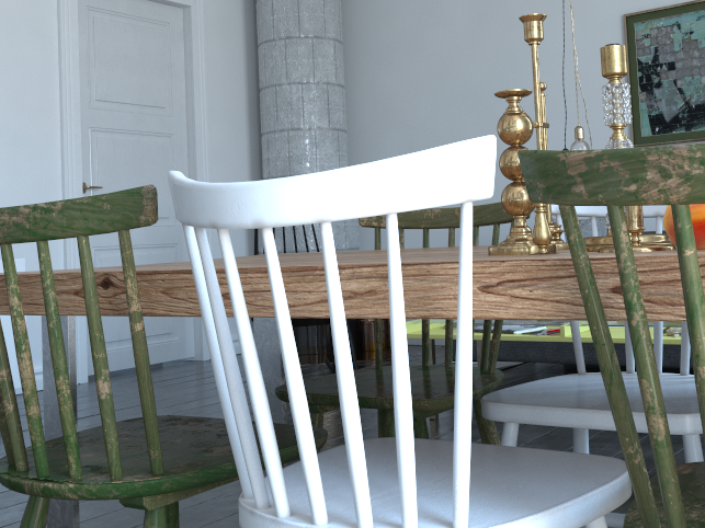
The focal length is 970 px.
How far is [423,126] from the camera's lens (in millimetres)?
6586

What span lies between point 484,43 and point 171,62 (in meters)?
2.07

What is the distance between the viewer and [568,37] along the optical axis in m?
5.92

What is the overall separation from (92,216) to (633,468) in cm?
72

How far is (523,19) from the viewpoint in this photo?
64.6 inches

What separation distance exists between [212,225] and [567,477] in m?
0.54

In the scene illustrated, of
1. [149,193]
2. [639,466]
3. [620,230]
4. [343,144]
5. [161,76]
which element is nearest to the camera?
[620,230]

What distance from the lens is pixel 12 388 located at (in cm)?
139

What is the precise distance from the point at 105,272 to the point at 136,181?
4837 millimetres

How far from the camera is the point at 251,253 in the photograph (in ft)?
22.4

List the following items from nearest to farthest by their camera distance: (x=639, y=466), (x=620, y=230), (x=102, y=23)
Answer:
(x=620, y=230), (x=639, y=466), (x=102, y=23)

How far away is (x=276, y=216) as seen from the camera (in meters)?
0.99

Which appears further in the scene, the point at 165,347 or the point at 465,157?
the point at 165,347

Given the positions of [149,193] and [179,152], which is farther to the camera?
[179,152]

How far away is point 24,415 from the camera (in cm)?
462

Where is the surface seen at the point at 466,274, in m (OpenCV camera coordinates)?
(0.11, 0.01, 0.97)

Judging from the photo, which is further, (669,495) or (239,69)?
(239,69)

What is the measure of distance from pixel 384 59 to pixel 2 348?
18.5ft

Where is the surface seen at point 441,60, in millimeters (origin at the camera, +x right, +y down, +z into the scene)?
(605, -1386, 6474)

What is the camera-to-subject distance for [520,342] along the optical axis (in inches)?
195

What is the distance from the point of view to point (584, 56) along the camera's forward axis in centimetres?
587

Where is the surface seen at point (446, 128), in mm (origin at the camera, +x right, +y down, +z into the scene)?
(639, -918, 6478)

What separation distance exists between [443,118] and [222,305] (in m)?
5.52
